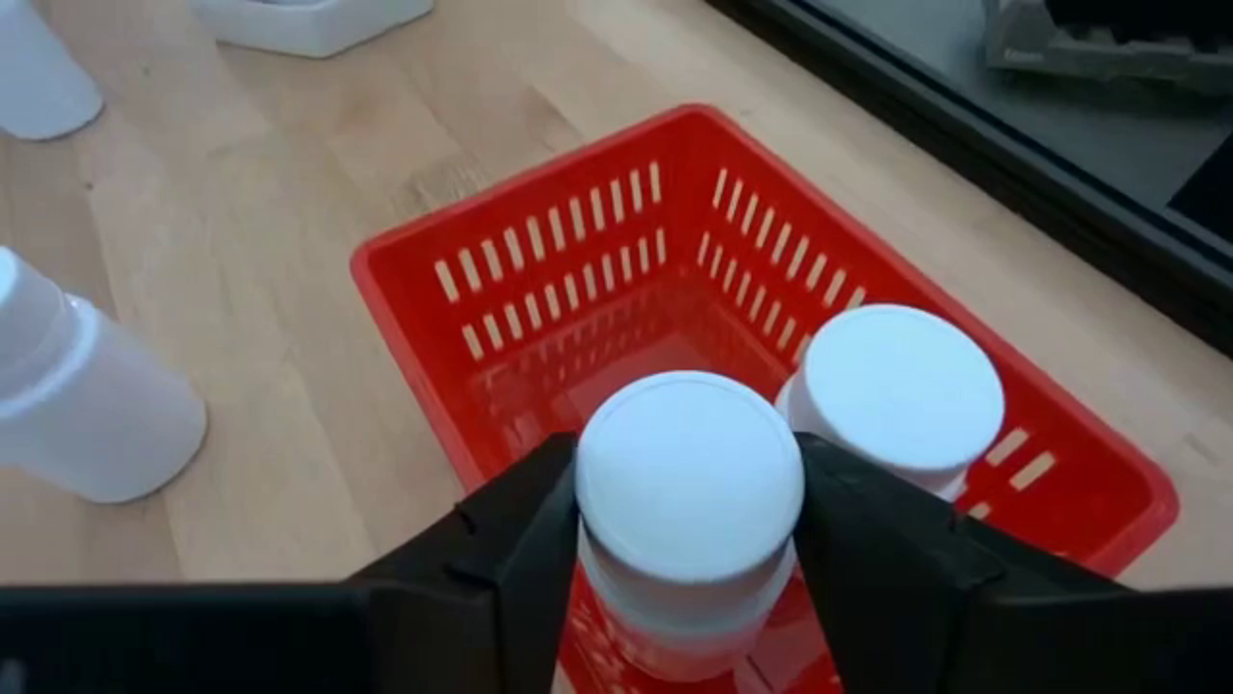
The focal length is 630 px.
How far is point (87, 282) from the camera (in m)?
0.231
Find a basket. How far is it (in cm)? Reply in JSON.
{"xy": [657, 257], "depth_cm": 21.3}
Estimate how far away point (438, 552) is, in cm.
6.4
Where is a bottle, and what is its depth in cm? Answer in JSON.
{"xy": [101, 413], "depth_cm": 15.5}
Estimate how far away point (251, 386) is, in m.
0.204
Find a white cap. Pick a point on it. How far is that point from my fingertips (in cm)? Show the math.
Where the fingertips would meet: pixel (678, 456), depth ≈ 10.9 cm
White cap: pixel (690, 473), depth ≈ 9.4 cm
Forward = object depth - fingertip depth = 9.4 - 10.9 = -1.5 cm
Right of the fingertips ≈ 0.0 cm
Down from the fingertips ≈ 0.0 cm
Total distance = sqrt(forward^2 + right^2 + down^2) = sqrt((-1.5)^2 + 0.0^2 + 0.0^2) = 1.5 cm
